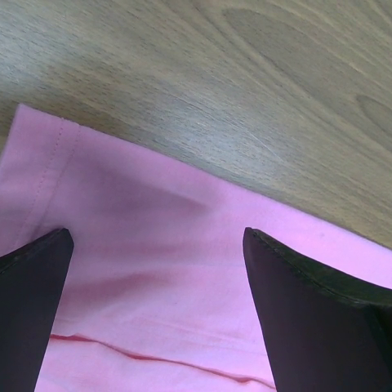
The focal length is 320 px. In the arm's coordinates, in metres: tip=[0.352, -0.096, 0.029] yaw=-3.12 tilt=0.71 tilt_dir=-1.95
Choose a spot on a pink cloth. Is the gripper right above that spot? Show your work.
Pink cloth: pixel (151, 228)
Spot straight below the gripper: (148, 226)
Gap right in the picture ≈ 0.002 m
Gap up in the picture ≈ -0.002 m
Picture right, in the arm's axes = (cos(yaw), sin(yaw)) = (cos(-3.12), sin(-3.12)) = (-1.000, -0.022)
Picture up, in the arm's axes = (-sin(yaw), cos(yaw)) = (0.022, -1.000)
Move = gap right * picture right + gap up * picture up = 0.002 * (-1.000, -0.022) + (-0.002) * (0.022, -1.000) = (-0.002, 0.002) m
Goal = tip + move = (0.352, -0.096) + (-0.002, 0.002) = (0.350, -0.094) m
Length of the move = sqrt((-0.002)^2 + 0.002^2) = 0.003 m
Lined up (within 0.02 m)? 0.003 < 0.02, so yes
